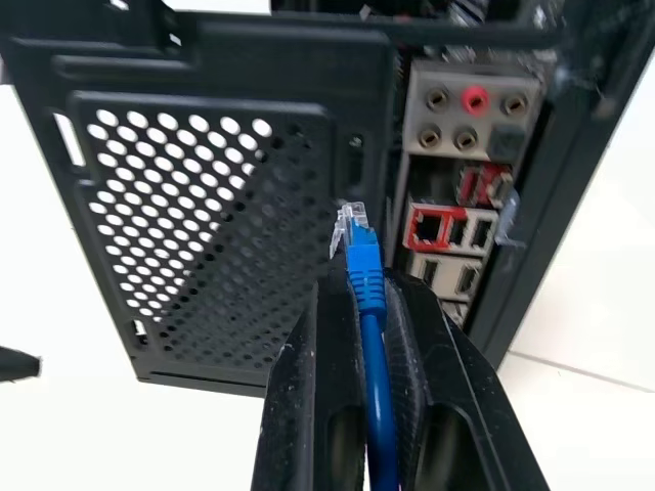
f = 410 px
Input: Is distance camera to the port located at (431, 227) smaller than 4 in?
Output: No.
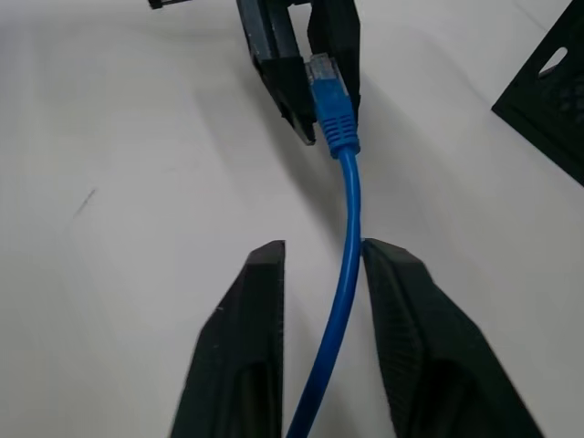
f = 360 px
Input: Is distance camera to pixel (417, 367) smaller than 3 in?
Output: Yes.
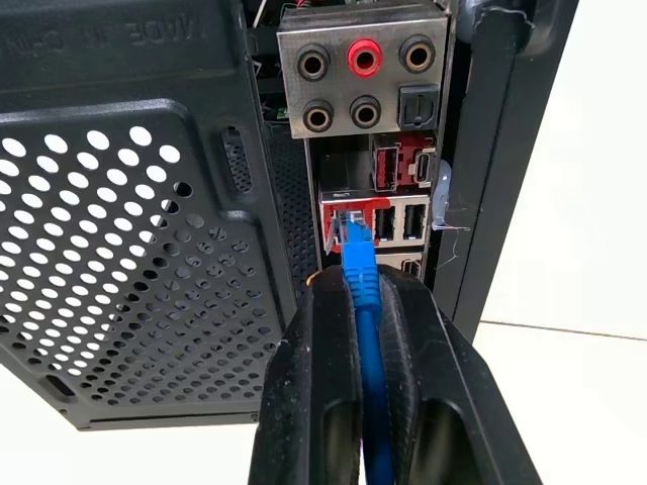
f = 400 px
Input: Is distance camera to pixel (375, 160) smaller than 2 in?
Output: No.
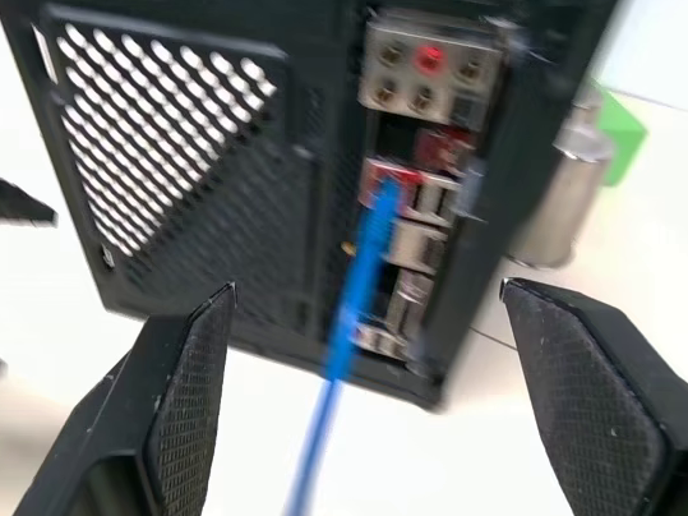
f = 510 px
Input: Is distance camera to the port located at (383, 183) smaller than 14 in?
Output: Yes.
